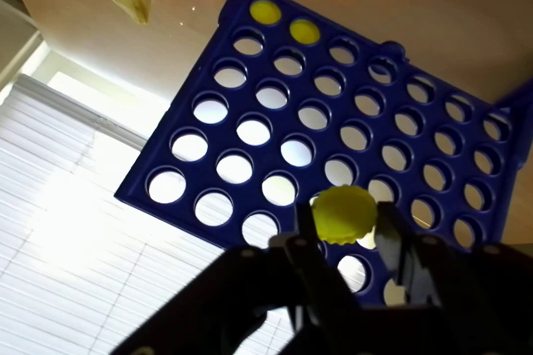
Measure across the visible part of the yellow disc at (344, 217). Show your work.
Actual size: about 2.6 cm
Opposite edges: (341, 186), (348, 242)
Size in the image = sqrt((348 - 341)^2 + (242 - 186)^2) = 56 px
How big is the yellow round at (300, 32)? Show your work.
Actual size: about 2.4 cm
Opposite edges: (290, 32), (319, 32)
Size in the image = 319 - 290 = 29 px
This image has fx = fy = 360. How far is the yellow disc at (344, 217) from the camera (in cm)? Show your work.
Distance = focal length * actual size / size in the image = 360 * 2.6 / 56 = 16.7 cm
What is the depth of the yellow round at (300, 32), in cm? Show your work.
Distance = focal length * actual size / size in the image = 360 * 2.4 / 29 = 29.8 cm
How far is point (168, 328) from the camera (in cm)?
8.6
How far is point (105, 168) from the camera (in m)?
0.760
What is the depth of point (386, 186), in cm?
27.6
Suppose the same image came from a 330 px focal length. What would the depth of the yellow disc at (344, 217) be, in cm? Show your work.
Distance = focal length * actual size / size in the image = 330 * 2.6 / 56 = 15.3 cm
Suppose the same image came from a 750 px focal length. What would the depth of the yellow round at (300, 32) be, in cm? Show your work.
Distance = focal length * actual size / size in the image = 750 * 2.4 / 29 = 62.1 cm
